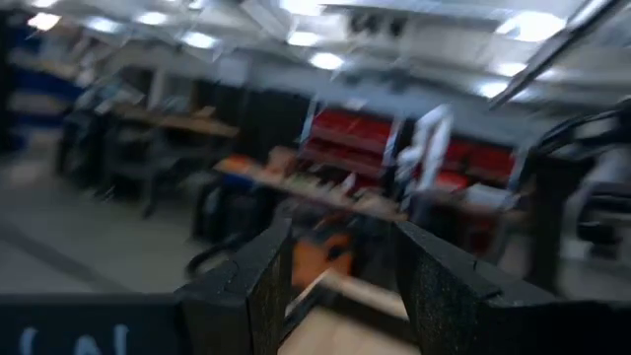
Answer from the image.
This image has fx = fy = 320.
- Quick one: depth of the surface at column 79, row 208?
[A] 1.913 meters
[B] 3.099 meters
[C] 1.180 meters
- B
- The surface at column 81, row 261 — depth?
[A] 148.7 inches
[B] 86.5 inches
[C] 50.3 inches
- B
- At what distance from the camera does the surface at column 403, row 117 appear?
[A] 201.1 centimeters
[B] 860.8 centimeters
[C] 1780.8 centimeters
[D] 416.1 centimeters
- D
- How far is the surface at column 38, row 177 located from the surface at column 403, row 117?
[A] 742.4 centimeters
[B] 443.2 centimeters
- B
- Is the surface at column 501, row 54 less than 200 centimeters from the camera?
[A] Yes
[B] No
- B
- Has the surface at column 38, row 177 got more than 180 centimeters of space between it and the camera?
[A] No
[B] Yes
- B
